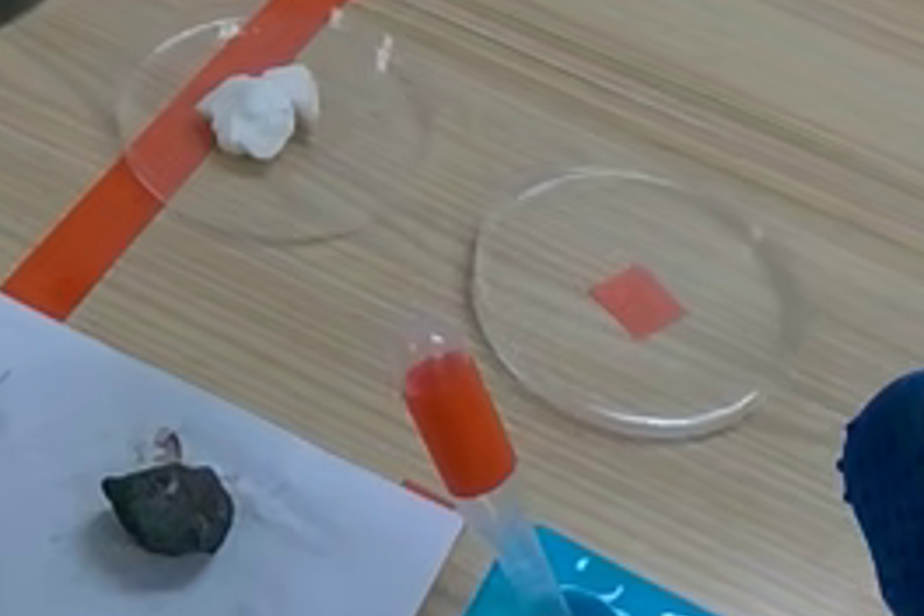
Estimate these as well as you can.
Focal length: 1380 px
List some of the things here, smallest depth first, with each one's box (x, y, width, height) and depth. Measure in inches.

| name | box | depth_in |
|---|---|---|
| black rock | [102, 462, 132, 94] | 12.1 |
| clear petri dish | [472, 168, 330, 270] | 15.0 |
| white cotton ball | [200, 77, 98, 84] | 15.2 |
| clear petri dish | [112, 10, 322, 232] | 15.9 |

